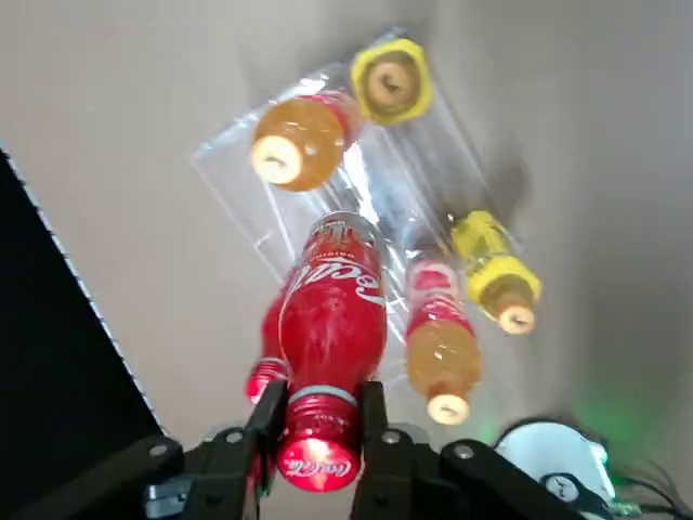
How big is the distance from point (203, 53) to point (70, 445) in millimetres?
623

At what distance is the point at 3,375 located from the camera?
0.582 metres

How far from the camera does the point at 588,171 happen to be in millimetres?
510

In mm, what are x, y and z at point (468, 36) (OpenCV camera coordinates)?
(134, -258, 468)

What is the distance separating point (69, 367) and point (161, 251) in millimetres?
252

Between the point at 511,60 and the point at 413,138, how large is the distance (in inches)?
5.40

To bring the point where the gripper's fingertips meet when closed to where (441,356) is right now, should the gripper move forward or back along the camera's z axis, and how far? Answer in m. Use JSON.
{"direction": "forward", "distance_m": 0.196}

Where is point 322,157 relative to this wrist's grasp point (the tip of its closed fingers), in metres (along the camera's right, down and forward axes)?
(-0.010, -0.125, 0.132)

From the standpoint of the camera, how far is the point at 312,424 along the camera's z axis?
13.2 centimetres

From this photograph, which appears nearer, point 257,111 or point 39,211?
point 257,111

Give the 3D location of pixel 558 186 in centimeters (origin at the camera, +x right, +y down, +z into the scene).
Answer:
(26.2, -9.9, 52.2)

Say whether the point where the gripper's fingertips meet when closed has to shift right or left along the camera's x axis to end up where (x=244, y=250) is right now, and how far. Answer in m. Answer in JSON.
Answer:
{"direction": "left", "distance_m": 0.144}

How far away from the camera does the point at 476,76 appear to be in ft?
1.584

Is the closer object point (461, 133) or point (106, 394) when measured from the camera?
point (461, 133)

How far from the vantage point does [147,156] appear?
0.574 meters

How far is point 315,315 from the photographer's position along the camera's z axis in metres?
0.180

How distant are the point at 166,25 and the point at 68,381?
0.552 m

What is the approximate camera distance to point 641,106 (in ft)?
1.554

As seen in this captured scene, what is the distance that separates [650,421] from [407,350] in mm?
521

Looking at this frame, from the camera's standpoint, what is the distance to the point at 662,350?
59.5 centimetres

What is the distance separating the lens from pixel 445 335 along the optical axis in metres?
0.366

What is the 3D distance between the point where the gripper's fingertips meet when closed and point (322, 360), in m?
0.016

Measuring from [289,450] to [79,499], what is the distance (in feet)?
0.193

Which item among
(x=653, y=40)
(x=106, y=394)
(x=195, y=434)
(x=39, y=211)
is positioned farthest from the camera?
(x=195, y=434)

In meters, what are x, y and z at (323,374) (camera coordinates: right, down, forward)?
(-0.009, 0.040, 0.154)

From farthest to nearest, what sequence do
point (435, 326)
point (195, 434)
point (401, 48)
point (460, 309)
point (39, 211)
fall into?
point (195, 434) → point (39, 211) → point (460, 309) → point (435, 326) → point (401, 48)

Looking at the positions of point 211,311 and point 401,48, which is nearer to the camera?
point 401,48
